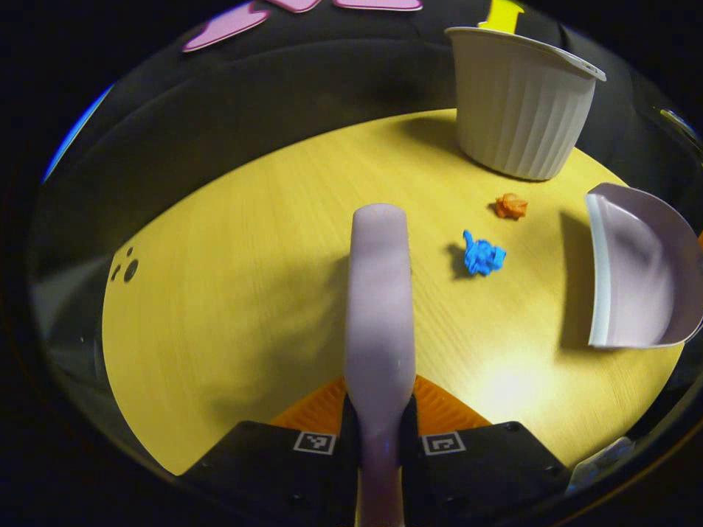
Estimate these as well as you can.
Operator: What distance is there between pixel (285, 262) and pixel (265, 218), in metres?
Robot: 0.084 metres.
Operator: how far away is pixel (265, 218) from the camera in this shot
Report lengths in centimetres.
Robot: 27.2 centimetres.
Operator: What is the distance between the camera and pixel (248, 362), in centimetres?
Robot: 18.0 centimetres.
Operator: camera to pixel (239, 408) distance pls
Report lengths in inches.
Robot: 6.2 inches.
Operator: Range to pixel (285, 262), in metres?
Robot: 0.231 metres.
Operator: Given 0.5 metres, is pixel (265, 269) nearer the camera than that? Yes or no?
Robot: Yes.
